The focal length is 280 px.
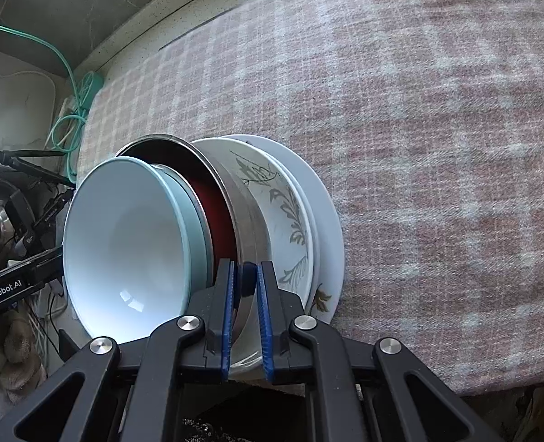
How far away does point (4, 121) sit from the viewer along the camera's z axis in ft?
1.32

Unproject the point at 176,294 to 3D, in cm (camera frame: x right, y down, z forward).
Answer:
(-5.3, 4.3, 15.0)

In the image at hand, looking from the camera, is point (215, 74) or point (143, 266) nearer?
point (143, 266)

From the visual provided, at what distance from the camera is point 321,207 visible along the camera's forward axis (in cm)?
17.9

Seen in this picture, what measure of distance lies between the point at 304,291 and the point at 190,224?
0.08 m

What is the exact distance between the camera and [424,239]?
0.17 meters

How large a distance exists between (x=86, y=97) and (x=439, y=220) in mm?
657

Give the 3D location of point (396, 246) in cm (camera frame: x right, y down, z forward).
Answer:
(8.8, 1.9, 18.2)

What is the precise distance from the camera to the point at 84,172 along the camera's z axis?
1.305 feet

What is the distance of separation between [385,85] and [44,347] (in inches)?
34.55

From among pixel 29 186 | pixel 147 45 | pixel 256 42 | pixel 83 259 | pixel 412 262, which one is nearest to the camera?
pixel 83 259

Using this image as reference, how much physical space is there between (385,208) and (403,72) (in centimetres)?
11.1

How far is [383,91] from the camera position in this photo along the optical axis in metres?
0.19

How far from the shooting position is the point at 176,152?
5.71 inches

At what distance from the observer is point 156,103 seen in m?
0.32

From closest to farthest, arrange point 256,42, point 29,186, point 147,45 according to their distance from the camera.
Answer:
point 256,42 → point 147,45 → point 29,186

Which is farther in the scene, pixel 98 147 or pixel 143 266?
pixel 98 147

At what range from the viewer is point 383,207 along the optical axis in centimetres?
18.9

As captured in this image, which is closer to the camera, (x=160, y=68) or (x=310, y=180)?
(x=310, y=180)

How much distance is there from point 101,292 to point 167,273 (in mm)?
49

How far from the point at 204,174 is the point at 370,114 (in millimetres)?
140

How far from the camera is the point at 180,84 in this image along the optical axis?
0.998 ft

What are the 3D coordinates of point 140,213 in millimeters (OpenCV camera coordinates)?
(-79, -4, 156)
